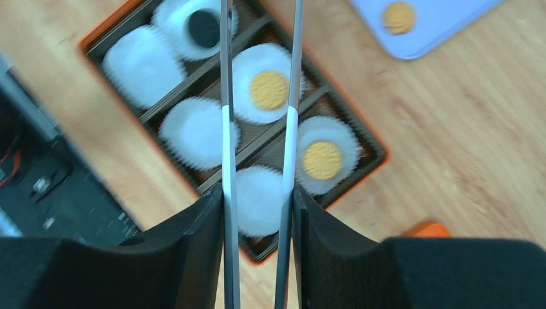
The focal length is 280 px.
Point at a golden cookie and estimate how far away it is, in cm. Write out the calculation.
Location: (270, 83)
Endpoints: (266, 109), (272, 71)
Size in the image = sqrt((272 - 266)**2 + (109 - 71)**2) = 38 px
Actual size ~ 4.8 cm
Distance from the camera = focal length * actual size / size in the image = 280 * 4.8 / 38 = 35.4 cm
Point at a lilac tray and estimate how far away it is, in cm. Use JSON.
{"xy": [444, 15], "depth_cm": 35.2}
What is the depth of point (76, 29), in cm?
35.9
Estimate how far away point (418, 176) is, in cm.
35.7
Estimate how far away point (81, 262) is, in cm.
3.8
